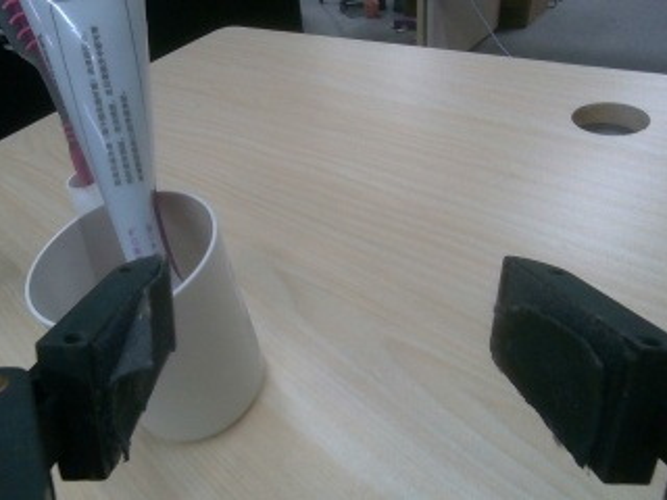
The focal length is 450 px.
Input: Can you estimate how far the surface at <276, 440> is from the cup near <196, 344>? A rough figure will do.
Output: ~0.06m.
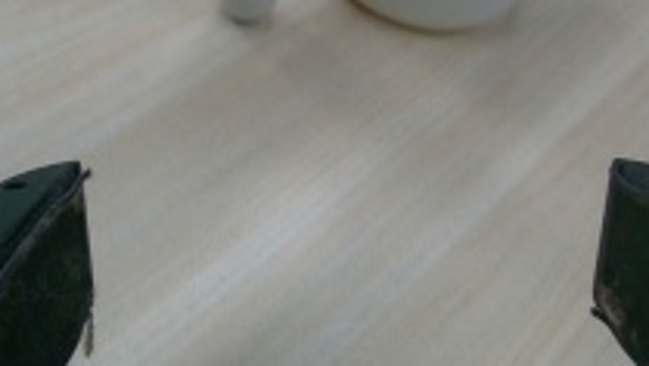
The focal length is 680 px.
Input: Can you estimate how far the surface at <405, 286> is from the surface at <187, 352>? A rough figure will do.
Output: ~0.05m.
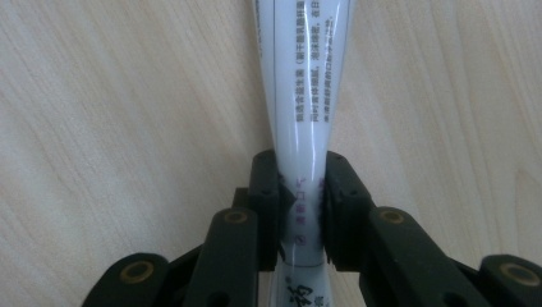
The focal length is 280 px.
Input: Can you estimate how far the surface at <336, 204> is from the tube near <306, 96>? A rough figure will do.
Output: ~0.03m.
